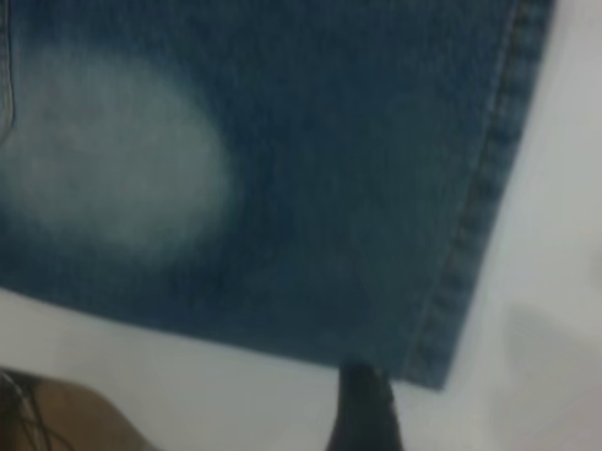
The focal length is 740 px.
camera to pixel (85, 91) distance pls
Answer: ~15.0 inches
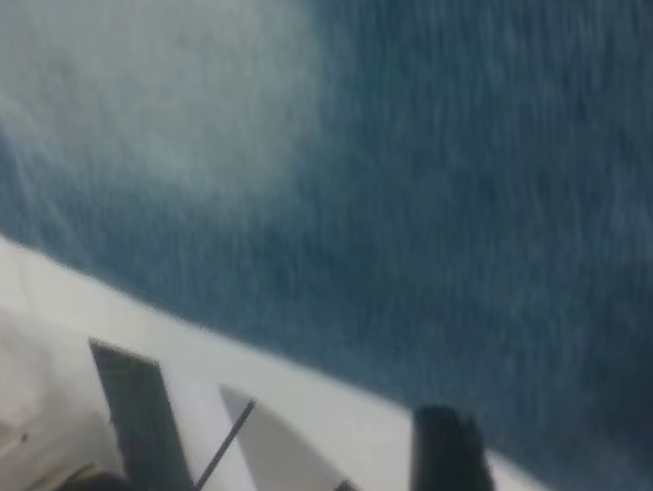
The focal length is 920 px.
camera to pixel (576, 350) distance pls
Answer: ~6.1 inches
